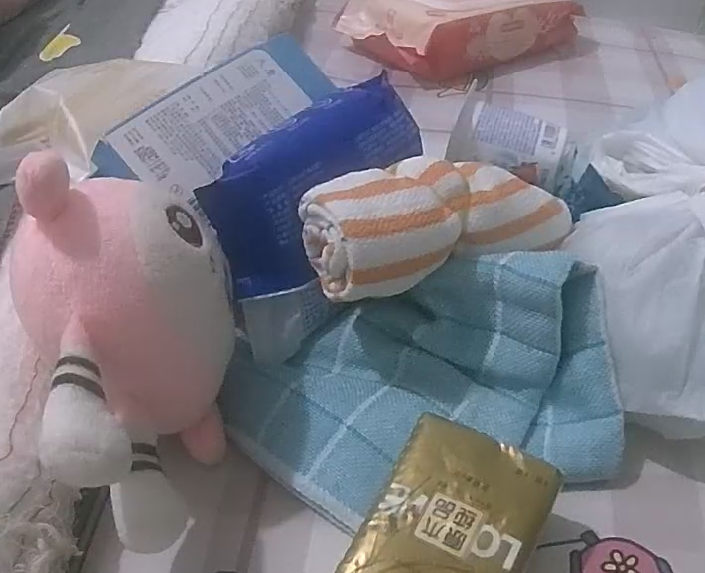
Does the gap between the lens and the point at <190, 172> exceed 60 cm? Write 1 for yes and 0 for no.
0

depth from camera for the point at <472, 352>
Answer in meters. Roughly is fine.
0.29

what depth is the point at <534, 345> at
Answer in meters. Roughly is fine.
0.28

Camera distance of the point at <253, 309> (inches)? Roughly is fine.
12

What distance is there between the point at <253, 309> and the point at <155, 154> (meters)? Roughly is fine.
0.08

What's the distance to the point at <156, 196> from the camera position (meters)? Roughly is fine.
0.26

